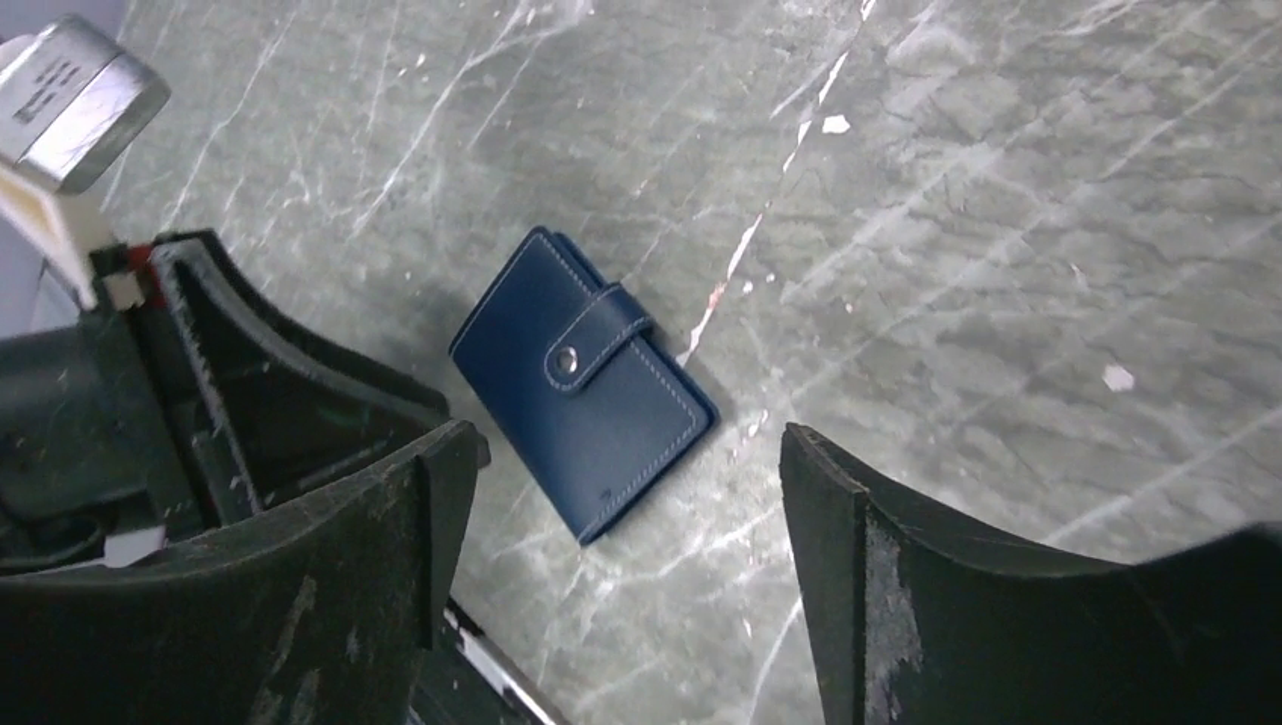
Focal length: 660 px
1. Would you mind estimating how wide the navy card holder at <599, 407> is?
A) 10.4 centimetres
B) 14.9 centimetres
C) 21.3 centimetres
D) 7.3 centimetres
A
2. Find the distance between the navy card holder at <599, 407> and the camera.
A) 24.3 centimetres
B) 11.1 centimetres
A
